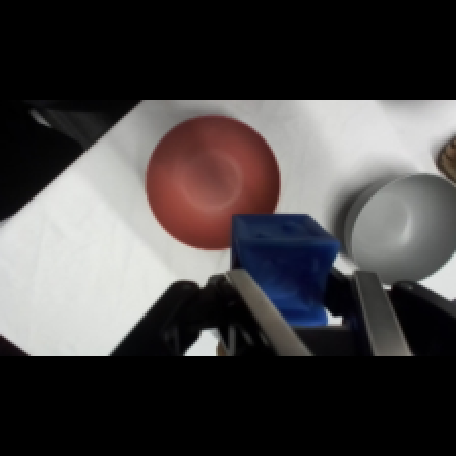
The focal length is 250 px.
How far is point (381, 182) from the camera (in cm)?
35.8
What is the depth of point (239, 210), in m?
0.379
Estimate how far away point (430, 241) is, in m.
0.392
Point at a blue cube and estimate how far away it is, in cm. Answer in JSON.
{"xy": [286, 259], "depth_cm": 12.4}
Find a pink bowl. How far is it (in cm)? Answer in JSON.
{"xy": [212, 180], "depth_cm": 36.8}
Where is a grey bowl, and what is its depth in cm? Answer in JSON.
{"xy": [406, 226], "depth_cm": 40.8}
